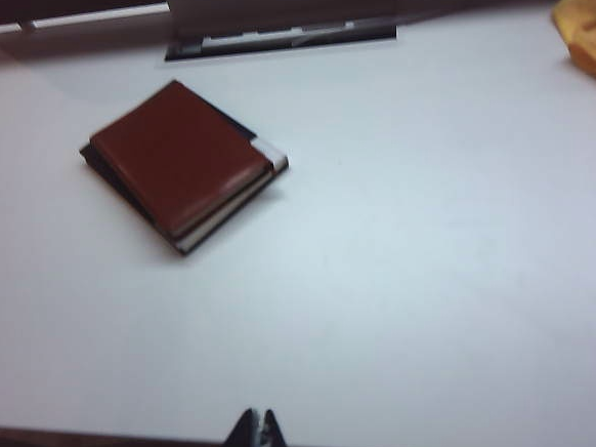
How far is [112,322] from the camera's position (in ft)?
1.71

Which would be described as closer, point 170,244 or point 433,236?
point 433,236

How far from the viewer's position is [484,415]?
40.4 centimetres

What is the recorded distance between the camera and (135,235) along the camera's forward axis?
23.01 inches

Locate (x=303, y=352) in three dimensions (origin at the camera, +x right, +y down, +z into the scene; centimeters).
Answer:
(0.6, 12.9, 46.4)

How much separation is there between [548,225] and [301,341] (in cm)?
28.5

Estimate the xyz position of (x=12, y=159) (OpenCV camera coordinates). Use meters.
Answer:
(-0.429, -0.096, 0.707)

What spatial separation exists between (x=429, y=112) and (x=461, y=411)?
367 millimetres

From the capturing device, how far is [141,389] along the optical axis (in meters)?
0.47

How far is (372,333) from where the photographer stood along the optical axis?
1.515ft

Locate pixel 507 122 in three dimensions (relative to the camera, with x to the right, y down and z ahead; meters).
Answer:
(0.256, -0.123, 0.573)

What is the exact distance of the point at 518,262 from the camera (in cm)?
47.4

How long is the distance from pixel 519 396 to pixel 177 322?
13.51 inches

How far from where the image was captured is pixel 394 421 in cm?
41.4

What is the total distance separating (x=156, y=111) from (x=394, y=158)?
326mm

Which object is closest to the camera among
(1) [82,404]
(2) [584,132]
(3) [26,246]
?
(1) [82,404]

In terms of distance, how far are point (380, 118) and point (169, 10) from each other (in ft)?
1.58

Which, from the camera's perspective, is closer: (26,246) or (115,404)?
(115,404)

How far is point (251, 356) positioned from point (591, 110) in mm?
489

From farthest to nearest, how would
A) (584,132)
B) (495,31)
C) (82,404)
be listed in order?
1. (495,31)
2. (584,132)
3. (82,404)

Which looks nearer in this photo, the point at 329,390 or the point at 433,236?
the point at 329,390

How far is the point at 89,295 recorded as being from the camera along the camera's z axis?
21.58 inches

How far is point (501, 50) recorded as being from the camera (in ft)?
2.10
